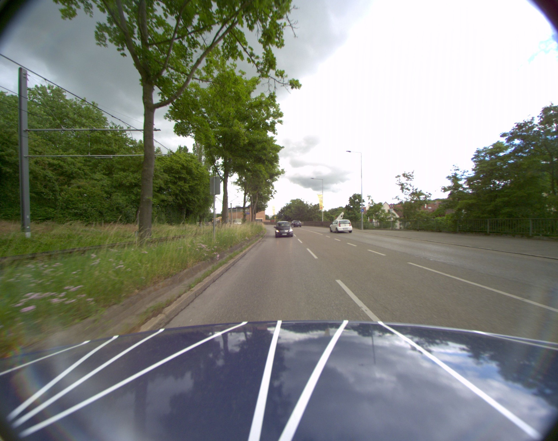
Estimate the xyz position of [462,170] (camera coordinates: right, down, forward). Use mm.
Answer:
(17629, -5050, 18896)

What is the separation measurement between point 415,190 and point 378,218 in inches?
299

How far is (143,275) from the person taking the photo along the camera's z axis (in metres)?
3.94

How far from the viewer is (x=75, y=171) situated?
58.3 feet

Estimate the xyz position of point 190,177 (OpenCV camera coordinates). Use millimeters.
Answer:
(-14752, -7432, 32373)

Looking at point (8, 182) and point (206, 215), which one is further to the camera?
point (206, 215)

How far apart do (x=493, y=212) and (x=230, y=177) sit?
1964 centimetres

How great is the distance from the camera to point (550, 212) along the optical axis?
1248 cm

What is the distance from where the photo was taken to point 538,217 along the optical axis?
12.0m

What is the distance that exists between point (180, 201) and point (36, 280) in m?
32.9

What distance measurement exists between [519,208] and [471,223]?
2.65m

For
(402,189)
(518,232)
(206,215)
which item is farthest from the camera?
(206,215)

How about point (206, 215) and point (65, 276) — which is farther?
point (206, 215)

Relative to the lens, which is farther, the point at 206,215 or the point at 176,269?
the point at 206,215

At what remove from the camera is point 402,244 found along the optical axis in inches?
460

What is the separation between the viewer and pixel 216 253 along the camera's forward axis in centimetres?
724

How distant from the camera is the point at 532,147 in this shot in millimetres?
11594

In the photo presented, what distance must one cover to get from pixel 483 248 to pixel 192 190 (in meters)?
41.4

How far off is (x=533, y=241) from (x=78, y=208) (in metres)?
32.0

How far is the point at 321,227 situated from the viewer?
38432 mm

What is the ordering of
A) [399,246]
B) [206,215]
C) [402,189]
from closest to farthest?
[399,246] → [402,189] → [206,215]

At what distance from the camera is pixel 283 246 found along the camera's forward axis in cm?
1298

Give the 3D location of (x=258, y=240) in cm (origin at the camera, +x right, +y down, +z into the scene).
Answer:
(-174, 140, 1560)
